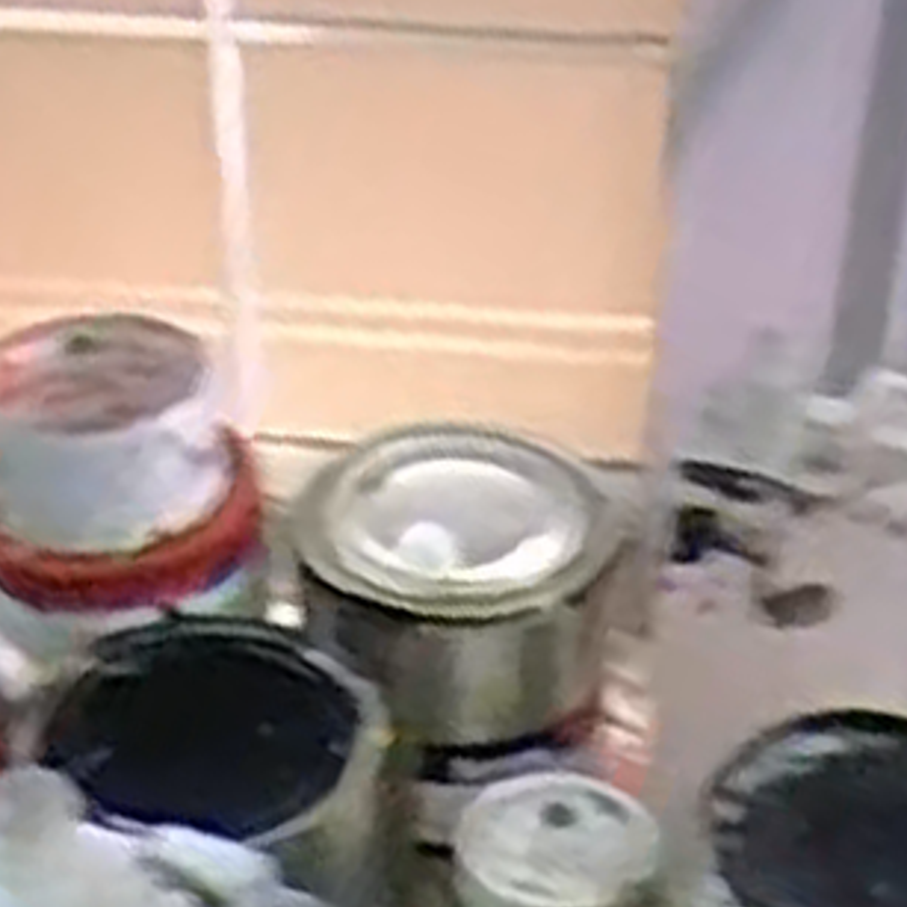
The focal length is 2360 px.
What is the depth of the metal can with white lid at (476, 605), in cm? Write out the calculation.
Opposite edges: (287, 538), (621, 538)
Actual size ≈ 11.5 cm
Size in the image = 621 − 287 = 334 px
Distance = focal length × actual size ÷ size in the image = 2360 × 11.5 ÷ 334 = 81.3 cm
